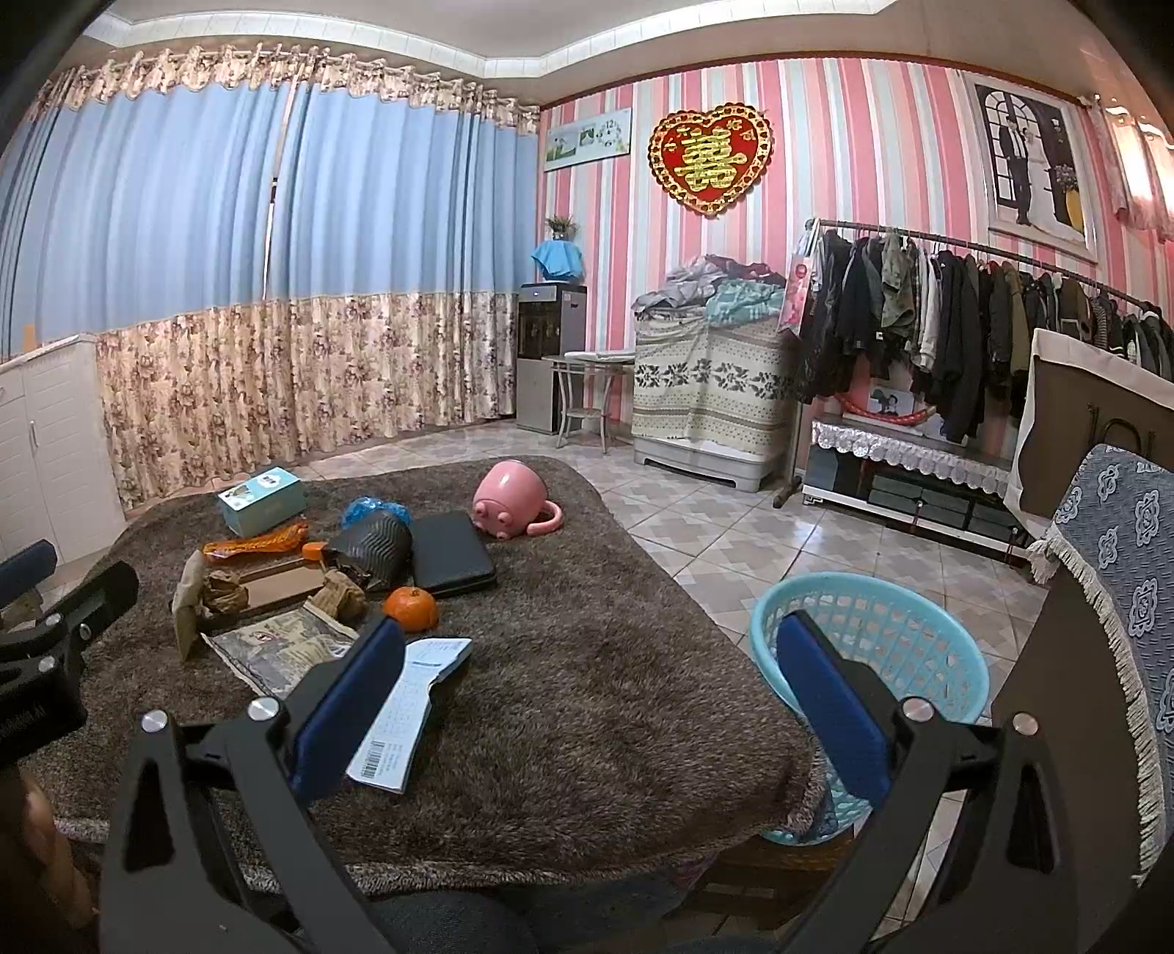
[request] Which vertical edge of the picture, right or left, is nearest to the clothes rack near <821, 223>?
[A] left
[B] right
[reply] [B]
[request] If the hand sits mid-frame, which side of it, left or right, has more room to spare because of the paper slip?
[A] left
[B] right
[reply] [B]
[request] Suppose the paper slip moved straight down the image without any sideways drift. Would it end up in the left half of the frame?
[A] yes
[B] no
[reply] [A]
